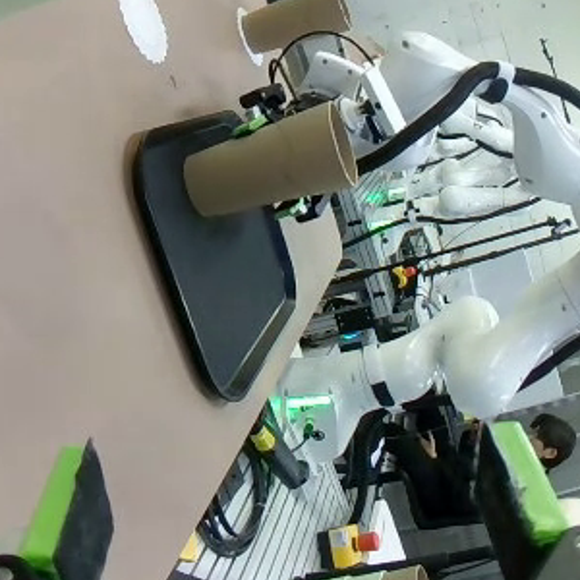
1. What is the longest dimension of the tan-brown cup at (294, 157)? In inches, please. No need to be exact.
7
2. Any idea how wide the tan-brown cup at (294, 157) is? In inches, please. No need to be exact.
3
3. What distance is the tan-brown cup at (294, 157) from the camera at? In inches, please. No need to be exact.
26
